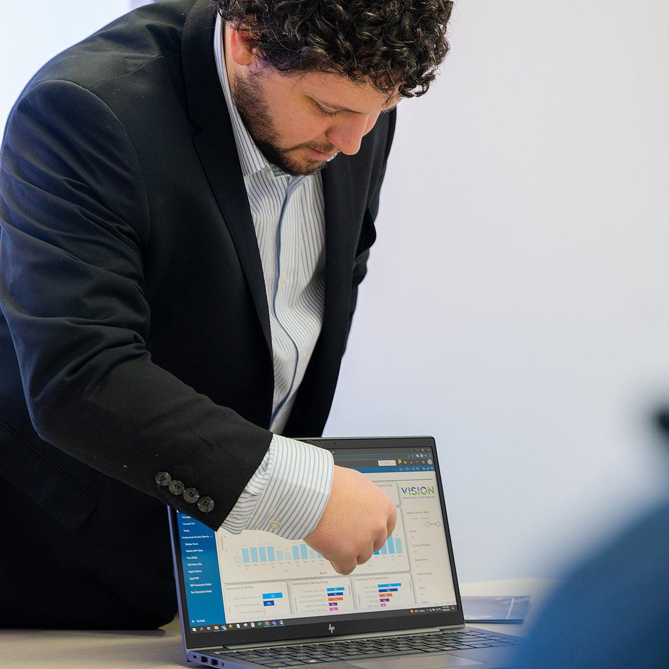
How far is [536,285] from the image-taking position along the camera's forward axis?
2.01m

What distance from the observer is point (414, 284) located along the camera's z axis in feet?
7.15

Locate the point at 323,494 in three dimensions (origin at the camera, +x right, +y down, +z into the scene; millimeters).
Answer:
(-11, 157, 933)

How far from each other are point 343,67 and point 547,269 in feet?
3.51

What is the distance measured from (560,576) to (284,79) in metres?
0.91

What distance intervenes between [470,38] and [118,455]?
1.51 m

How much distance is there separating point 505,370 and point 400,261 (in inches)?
14.4

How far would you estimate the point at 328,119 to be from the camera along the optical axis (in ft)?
3.65

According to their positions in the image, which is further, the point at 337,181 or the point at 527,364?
the point at 527,364

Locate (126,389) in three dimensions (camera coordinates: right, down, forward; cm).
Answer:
(-20, 5, 90)

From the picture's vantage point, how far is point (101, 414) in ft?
2.93

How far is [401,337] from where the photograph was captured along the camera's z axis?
2.20 meters

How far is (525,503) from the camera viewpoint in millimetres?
2017

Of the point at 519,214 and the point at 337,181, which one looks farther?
the point at 519,214

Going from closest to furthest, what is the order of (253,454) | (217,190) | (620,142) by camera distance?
(253,454) < (217,190) < (620,142)

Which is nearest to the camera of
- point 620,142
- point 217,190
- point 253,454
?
point 253,454

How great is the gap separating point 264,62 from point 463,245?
108cm

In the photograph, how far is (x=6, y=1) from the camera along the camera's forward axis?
92.2 inches

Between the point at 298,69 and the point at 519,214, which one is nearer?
the point at 298,69

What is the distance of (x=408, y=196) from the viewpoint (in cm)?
219

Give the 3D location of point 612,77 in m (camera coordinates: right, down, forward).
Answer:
(0.58, -0.53, 1.94)

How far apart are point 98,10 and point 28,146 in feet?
5.54

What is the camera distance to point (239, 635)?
100 cm
